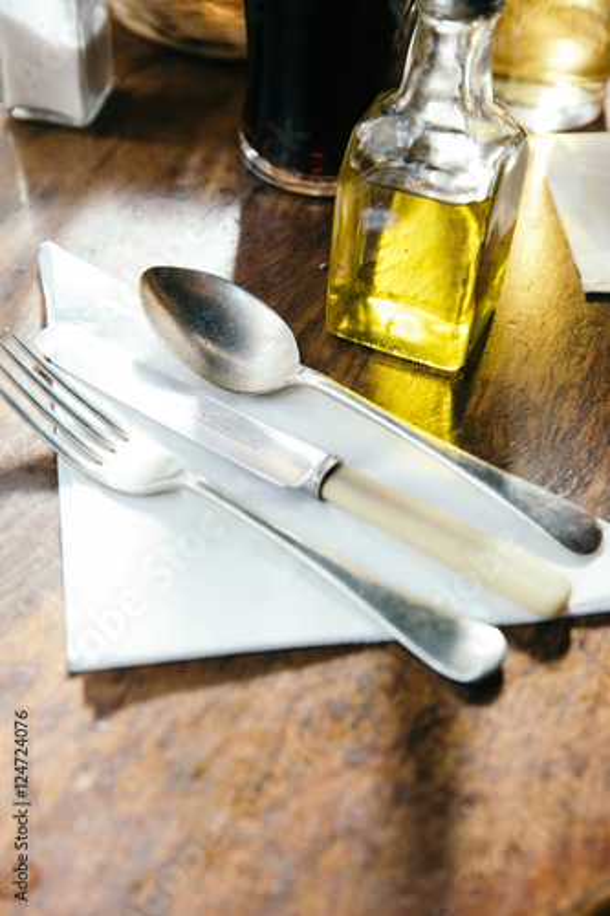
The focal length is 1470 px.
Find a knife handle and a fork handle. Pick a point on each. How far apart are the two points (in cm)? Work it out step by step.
Knife handle: pixel (451, 543), depth ≈ 47.4 cm
Fork handle: pixel (381, 601), depth ≈ 45.3 cm
Gap in the image plane ≈ 2.9 cm
Depth gap = 47.4 − 45.3 = 2.1 cm
Straight-line distance = √(gap in the image plane² + depth gap²) = √(2.9² + 2.1²) = 3.6 cm
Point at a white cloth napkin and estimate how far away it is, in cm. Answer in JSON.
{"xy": [218, 556], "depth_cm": 47.3}
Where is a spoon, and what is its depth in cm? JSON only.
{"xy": [273, 363], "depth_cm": 53.5}
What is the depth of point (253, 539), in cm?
48.0
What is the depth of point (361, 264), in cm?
54.9
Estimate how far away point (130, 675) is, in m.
0.445
